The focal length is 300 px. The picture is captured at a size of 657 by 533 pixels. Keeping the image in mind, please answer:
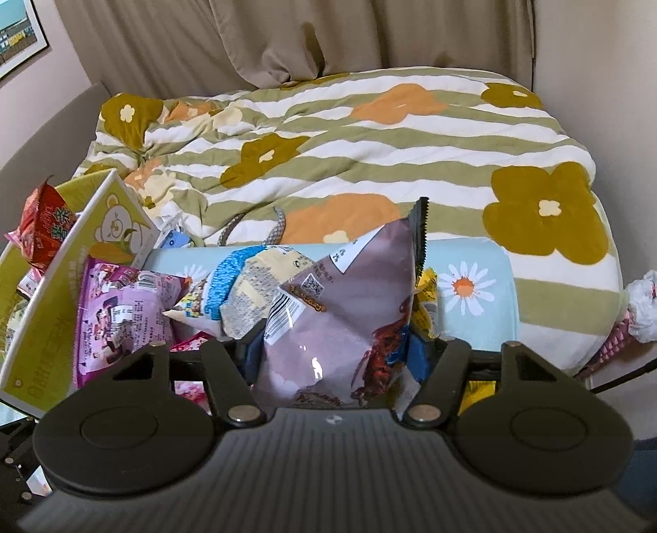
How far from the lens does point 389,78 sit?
34.90 inches

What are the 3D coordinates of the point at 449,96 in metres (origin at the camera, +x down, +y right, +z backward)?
(-0.465, 0.347, -0.783)

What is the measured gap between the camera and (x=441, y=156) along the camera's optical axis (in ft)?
2.097

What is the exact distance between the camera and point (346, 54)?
1.070 metres

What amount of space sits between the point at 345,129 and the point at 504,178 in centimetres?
41.9

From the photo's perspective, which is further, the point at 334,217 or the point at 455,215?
the point at 334,217

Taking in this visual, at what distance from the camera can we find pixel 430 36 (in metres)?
0.961

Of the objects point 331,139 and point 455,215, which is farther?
point 331,139

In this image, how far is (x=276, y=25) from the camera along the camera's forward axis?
973 millimetres

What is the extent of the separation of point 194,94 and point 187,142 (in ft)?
1.892

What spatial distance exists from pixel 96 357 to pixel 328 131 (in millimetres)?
740

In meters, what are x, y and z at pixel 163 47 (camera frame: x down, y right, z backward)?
(-0.998, -0.827, -1.074)

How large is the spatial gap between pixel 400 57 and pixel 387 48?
6.6 centimetres

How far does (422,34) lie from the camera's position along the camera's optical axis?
0.967 meters

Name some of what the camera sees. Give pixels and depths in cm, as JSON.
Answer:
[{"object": "striped floral blanket", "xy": [369, 143], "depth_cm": 70.7}, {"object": "mauve-brown packet", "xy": [349, 295], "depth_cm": 11.5}]

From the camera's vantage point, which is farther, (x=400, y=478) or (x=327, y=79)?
(x=327, y=79)

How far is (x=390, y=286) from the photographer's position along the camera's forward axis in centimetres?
11.3

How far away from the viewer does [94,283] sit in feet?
0.772
